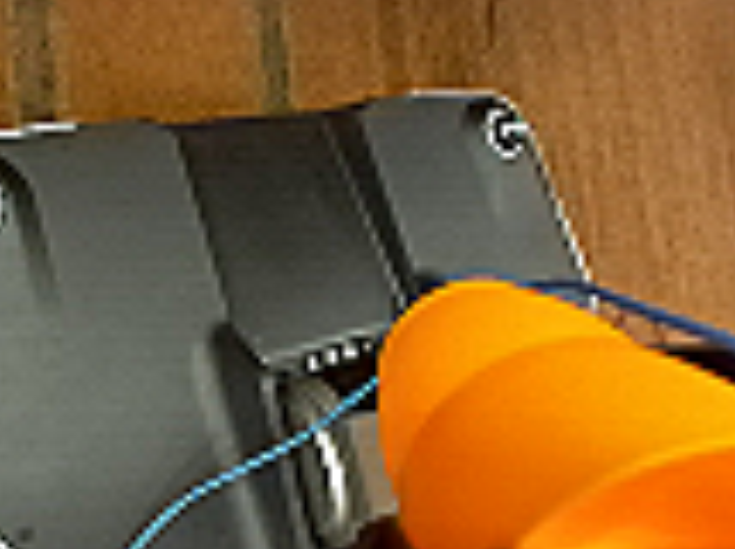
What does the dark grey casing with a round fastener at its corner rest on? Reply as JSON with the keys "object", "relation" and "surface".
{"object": "dark grey casing", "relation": "on", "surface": "brown wood-look surface"}
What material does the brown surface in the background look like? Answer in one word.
Wood
Which object has the greater depth, the spot near column 587, row 449 or the point at column 99, row 374? Reply in plain English.
Of the spot near column 587, row 449 and the point at column 99, row 374, the more remote from the camera is the point at column 99, row 374.
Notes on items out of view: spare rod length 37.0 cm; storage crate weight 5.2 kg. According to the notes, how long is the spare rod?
The spare rod is 37.0 cm long.
Is the point at column 305, row 463 or is the point at column 422, row 442 the farther one from the camera? Reply in plain English.
Looking at the point at column 305, row 463 and the point at column 422, row 442, the one further back is the point at column 305, row 463.
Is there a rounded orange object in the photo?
Yes, there is a rounded orange object in the photo.
